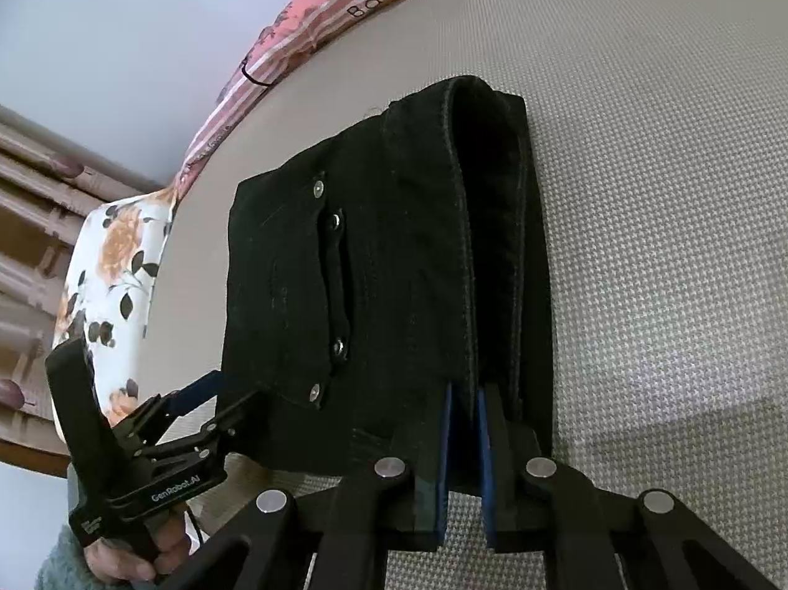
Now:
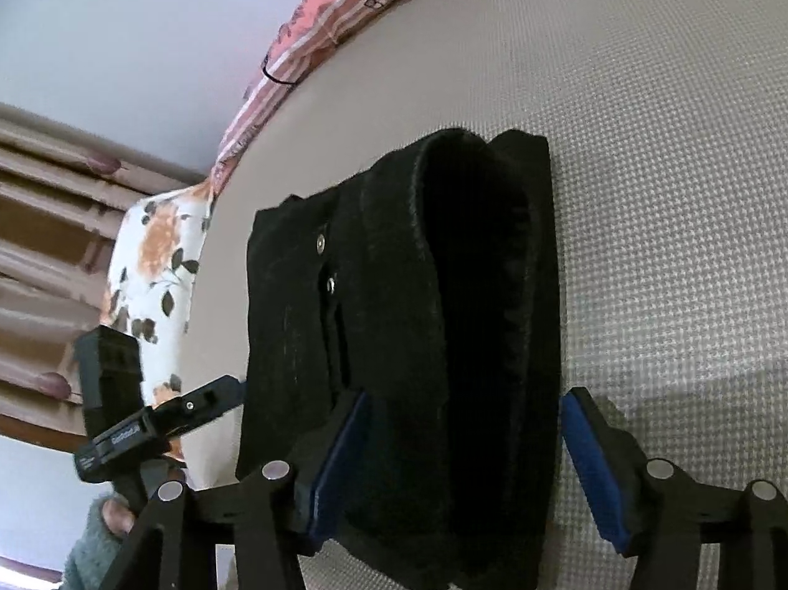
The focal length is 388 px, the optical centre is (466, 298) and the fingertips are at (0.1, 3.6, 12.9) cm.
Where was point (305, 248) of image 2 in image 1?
[295, 202]
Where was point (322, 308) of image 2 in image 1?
[321, 247]
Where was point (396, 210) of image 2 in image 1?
[426, 129]
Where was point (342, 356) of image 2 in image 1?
[345, 285]
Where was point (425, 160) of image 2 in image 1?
[453, 93]
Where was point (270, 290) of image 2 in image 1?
[254, 249]
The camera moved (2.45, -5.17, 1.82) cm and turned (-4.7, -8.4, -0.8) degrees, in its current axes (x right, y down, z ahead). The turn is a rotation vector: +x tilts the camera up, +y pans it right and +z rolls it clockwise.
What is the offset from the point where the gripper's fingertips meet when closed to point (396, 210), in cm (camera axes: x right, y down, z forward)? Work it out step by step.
Match in image 1: (426, 129)
Lens distortion: too large to triangulate
Depth by eye: about 12.1 cm
Right of the camera = (x - centre x) * depth / focal length = (396 - 466) * 12.1 / 388 = -2.2 cm
Down from the camera = (y - centre y) * depth / focal length = (210 - 298) * 12.1 / 388 = -2.7 cm
From the fingertips = (right, down, depth) - fingertips = (-2.2, -2.7, 12.1) - (0.1, 3.6, 12.9) = (-2.3, -6.3, -0.8) cm
Between the fingers? no
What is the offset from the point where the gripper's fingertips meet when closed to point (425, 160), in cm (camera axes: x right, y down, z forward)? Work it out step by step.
Match in image 1: (453, 93)
Lens distortion: too large to triangulate
Depth by eye: about 11.7 cm
Right of the camera: about -1.3 cm
Down from the camera: about -4.4 cm
From the fingertips = (right, down, depth) - fingertips = (-1.3, -4.4, 11.7) - (0.1, 3.6, 12.9) = (-1.4, -8.0, -1.2) cm
Between the fingers? no
